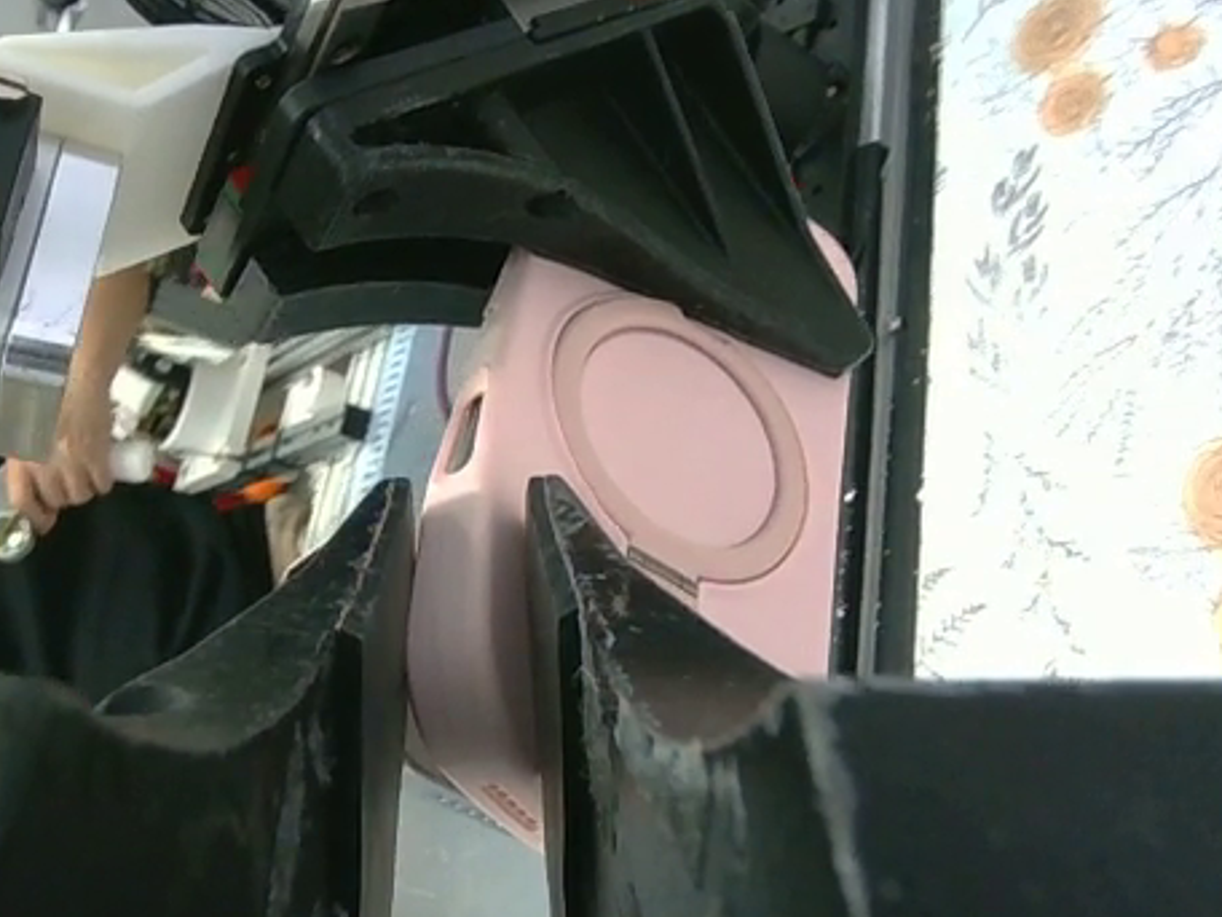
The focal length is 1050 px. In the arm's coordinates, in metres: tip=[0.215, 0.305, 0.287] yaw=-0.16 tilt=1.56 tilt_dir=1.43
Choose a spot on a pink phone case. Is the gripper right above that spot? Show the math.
Pink phone case: pixel (698, 441)
Spot straight below the gripper: (742, 610)
Gap right in the picture ≈ 0.003 m
Gap up in the picture ≈ 0.029 m
Picture right, in the arm's axes = (cos(yaw), sin(yaw)) = (cos(-0.16), sin(-0.16)) = (0.987, -0.159)
Picture up, in the arm's axes = (-sin(yaw), cos(yaw)) = (0.159, 0.987)
Move = gap right · picture right + gap up · picture up = 0.003 · (0.987, -0.159) + 0.029 · (0.159, 0.987) = (0.008, 0.028) m
New position = tip + move = (0.215, 0.305) + (0.008, 0.028) = (0.223, 0.333) m
Distance to move = √(0.008² + 0.028²) = 0.029 m
Lined up (within 0.02 m)? 0.029 ≥ 0.02, so no
